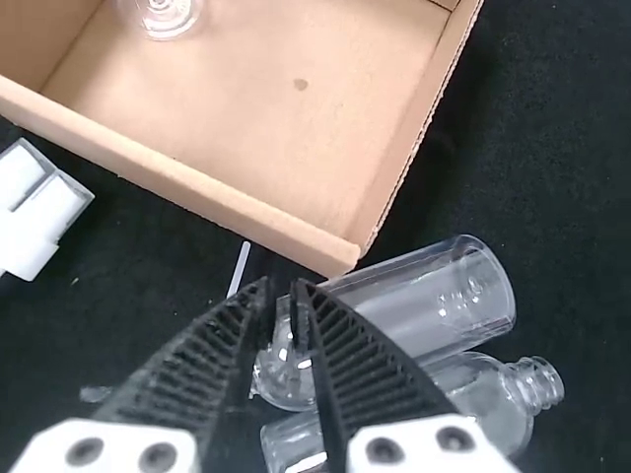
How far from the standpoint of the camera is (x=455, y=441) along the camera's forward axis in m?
0.077

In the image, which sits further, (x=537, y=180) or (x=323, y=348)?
(x=537, y=180)

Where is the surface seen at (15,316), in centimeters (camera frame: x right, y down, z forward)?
(-11.7, 3.4, 18.0)

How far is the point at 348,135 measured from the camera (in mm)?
202

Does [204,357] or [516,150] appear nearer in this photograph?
[204,357]

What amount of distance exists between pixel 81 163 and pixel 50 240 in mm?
37

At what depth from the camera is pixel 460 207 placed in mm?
202

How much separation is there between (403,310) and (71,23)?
0.618 ft

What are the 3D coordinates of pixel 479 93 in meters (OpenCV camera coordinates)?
(0.081, -0.066, 0.213)

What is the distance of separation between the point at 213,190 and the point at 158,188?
0.041m

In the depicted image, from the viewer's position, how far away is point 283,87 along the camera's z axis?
20.5 cm

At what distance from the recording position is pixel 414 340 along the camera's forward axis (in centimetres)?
17.4

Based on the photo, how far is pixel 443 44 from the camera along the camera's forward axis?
19.9 cm

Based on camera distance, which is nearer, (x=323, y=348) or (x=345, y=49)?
(x=323, y=348)

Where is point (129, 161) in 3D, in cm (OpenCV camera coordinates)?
(-5.7, -2.3, 14.4)

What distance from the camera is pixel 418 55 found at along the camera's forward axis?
21.1 cm

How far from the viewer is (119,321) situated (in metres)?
0.182

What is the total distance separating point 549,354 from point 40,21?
0.253m

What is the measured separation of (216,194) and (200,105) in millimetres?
75

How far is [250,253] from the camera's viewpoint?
0.625 feet

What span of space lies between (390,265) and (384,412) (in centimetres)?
10.8
